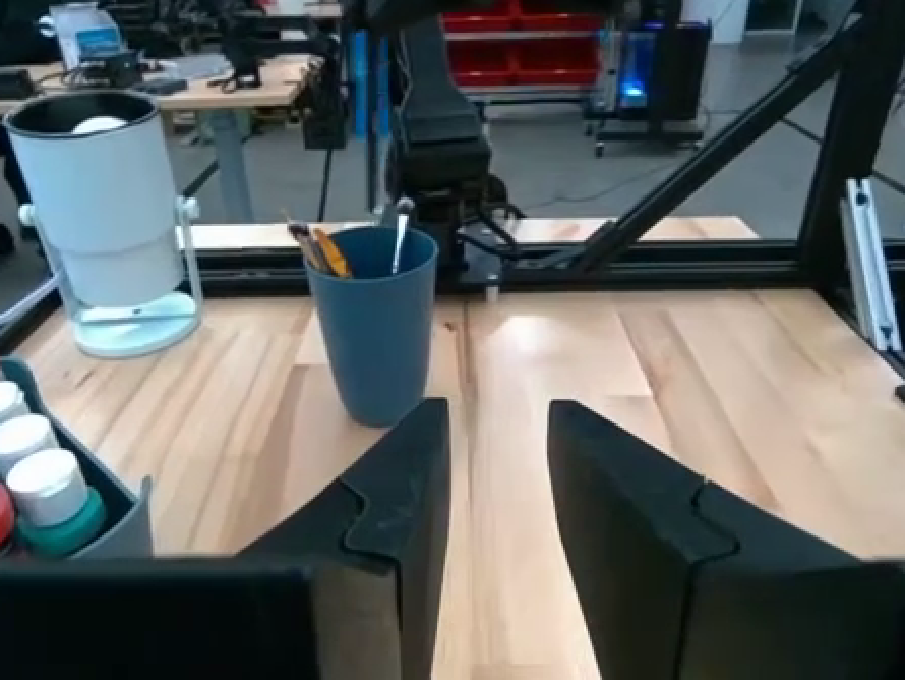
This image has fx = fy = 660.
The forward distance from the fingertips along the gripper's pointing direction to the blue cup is 11.0 in.
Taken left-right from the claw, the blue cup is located 2.1 in to the left.
